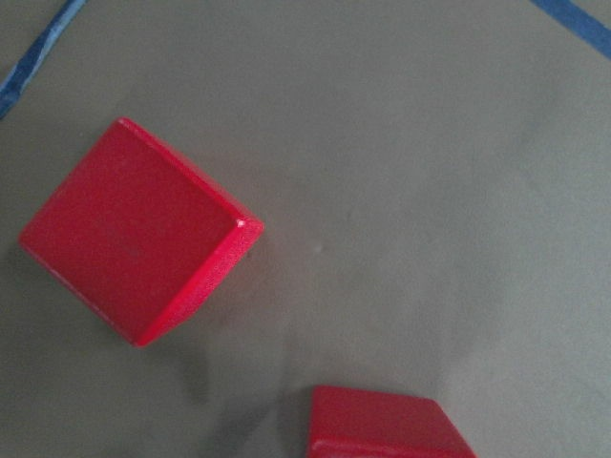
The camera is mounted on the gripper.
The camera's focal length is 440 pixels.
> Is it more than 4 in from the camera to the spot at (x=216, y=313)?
yep
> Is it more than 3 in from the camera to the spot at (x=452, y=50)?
yep
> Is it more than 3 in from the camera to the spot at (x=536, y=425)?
yep
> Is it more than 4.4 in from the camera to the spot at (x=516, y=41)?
yep
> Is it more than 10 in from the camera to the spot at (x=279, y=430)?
nope
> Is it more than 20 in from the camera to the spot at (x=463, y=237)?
nope
